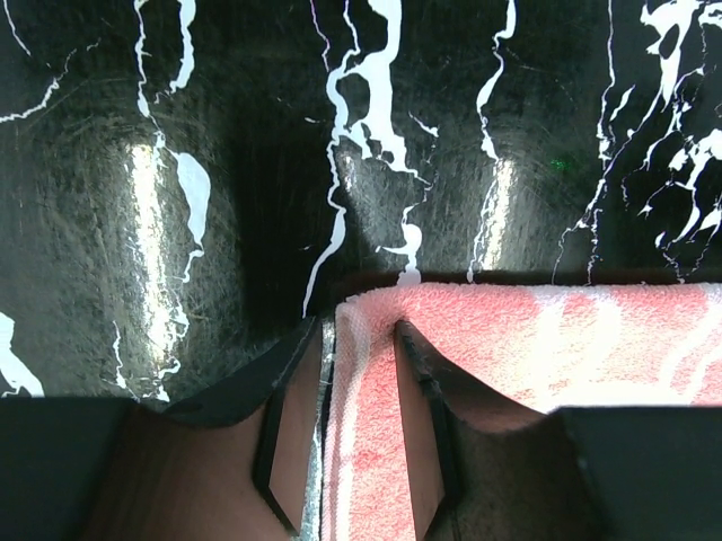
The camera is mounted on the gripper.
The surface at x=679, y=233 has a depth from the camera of 6.8in.
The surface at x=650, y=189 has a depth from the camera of 6.4in.
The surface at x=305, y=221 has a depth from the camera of 5.4in.
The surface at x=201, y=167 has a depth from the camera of 4.9in.
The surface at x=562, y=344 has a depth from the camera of 6.7in.
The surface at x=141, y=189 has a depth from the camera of 4.9in.
